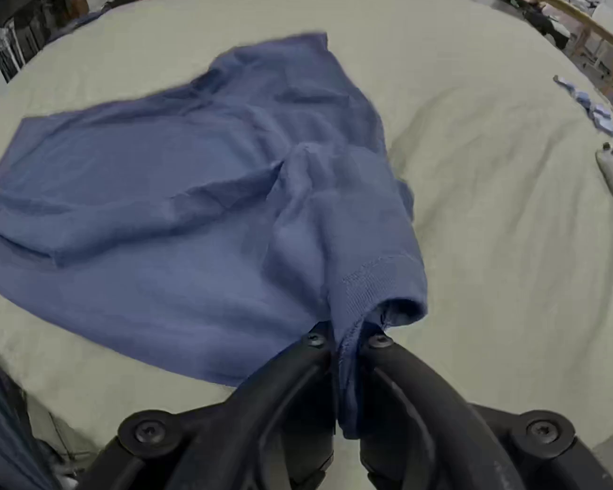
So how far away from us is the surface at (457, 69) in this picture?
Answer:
11.5 inches
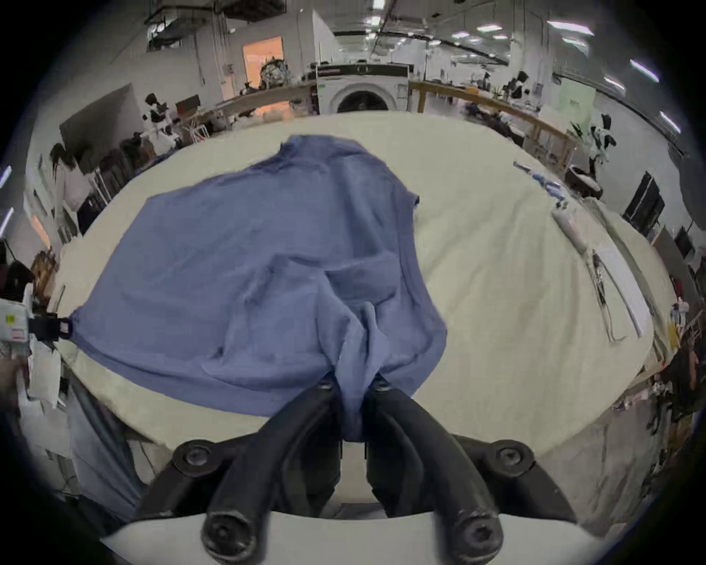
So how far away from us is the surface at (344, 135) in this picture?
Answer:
19.3 inches
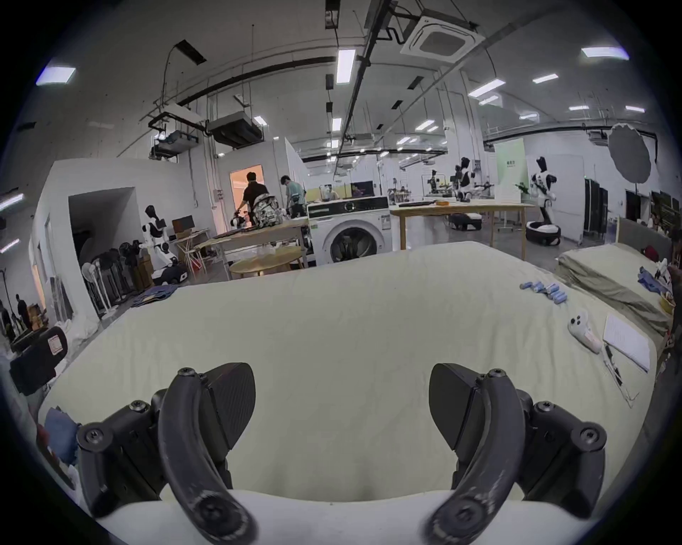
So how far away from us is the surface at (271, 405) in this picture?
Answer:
11.5 inches
